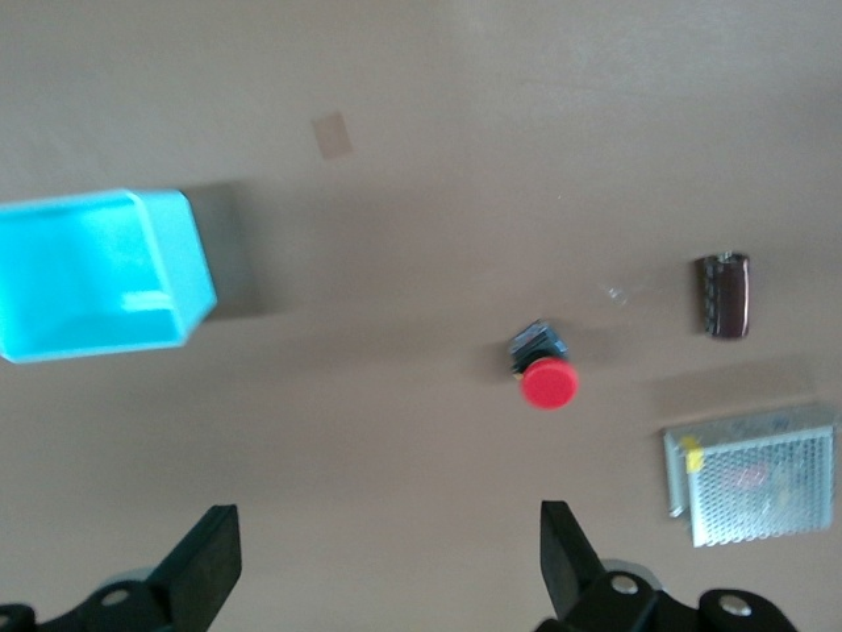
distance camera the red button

0.350 m

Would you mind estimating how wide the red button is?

0.039 m

